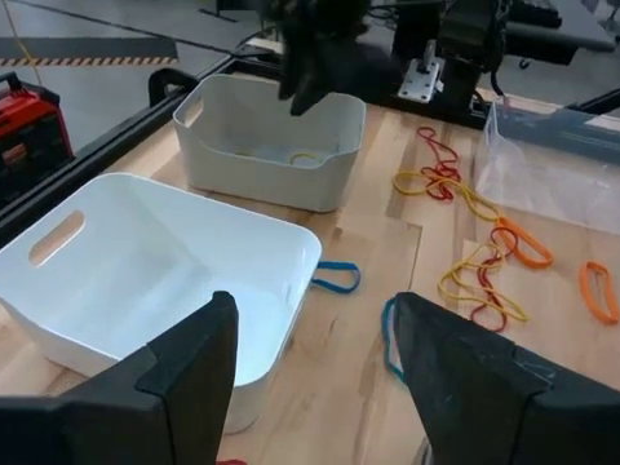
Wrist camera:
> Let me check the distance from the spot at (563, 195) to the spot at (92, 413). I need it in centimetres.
I get 55.3 centimetres.
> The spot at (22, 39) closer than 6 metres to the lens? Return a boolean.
True
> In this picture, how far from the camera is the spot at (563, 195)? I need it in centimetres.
Its depth is about 49.4 centimetres.
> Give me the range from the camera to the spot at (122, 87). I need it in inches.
Maybe 99.3 inches.
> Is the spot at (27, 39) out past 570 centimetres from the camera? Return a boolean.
False
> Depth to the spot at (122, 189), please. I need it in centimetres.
Looks like 33.7 centimetres.
